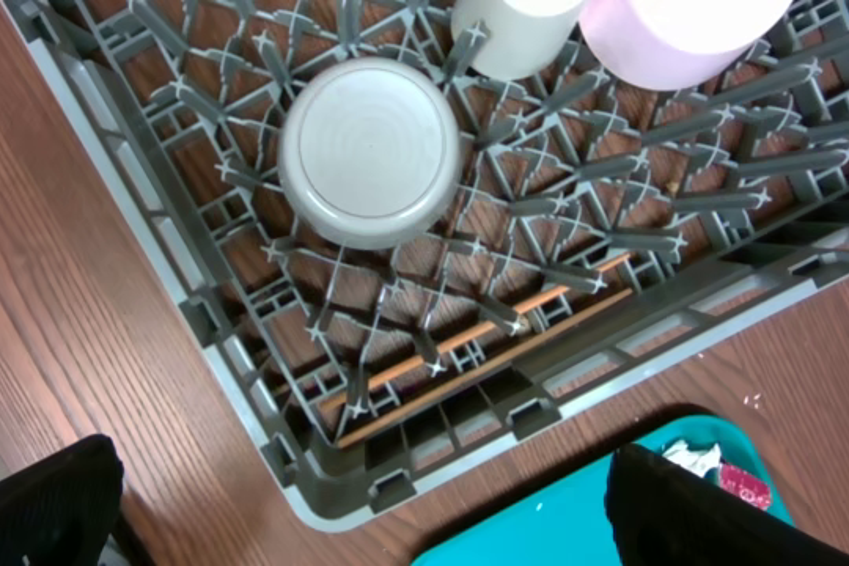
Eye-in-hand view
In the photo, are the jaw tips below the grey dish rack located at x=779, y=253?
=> Yes.
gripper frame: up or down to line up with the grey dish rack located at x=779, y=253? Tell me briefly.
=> Move the gripper down.
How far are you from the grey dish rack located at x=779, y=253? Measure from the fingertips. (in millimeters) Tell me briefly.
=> Something like 360 mm.
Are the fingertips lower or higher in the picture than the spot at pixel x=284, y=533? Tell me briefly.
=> In the picture, the fingertips appear higher than the spot at pixel x=284, y=533.
